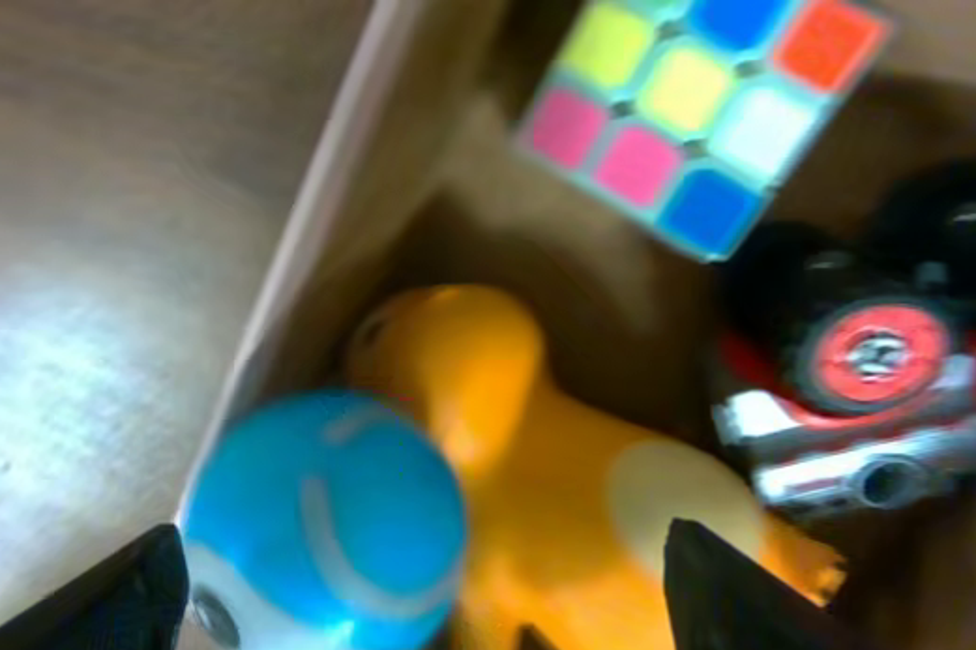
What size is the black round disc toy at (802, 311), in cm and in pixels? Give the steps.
Physical size ≈ 6.2 cm
Edge pixels: (725, 264), (927, 387)
Size in pixels = √((927 - 725)² + (387 - 264)²) = 237 px
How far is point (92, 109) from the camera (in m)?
0.236
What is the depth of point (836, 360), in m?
0.131
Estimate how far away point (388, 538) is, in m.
0.119
